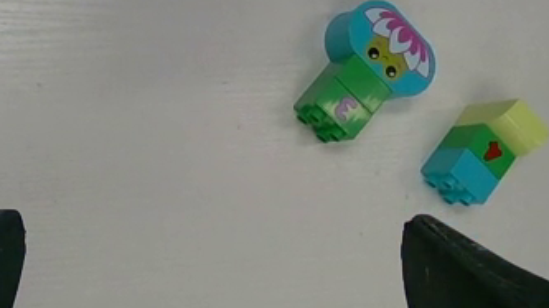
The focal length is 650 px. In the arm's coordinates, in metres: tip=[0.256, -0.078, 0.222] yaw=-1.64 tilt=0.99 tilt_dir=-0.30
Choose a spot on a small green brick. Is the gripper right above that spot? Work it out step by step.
Small green brick: at (477, 139)
Spot straight below the gripper: (94, 210)
Offset right in the picture ≈ 0.221 m
Offset up in the picture ≈ 0.042 m
Picture right, in the arm's axes = (cos(yaw), sin(yaw)) = (cos(-1.64), sin(-1.64)) = (-0.069, -0.998)
Picture up, in the arm's axes = (-sin(yaw), cos(yaw)) = (0.998, -0.069)
Move = offset right * picture right + offset up * picture up = 0.221 * (-0.069, -0.998) + 0.042 * (0.998, -0.069) = (0.027, -0.223) m
New position = tip + move = (0.256, -0.078) + (0.027, -0.223) = (0.283, -0.301) m
Length of the move = sqrt(0.027^2 + (-0.223)^2) = 0.225 m
Lined up (within 0.02 m)? 0.225 >= 0.02, so no
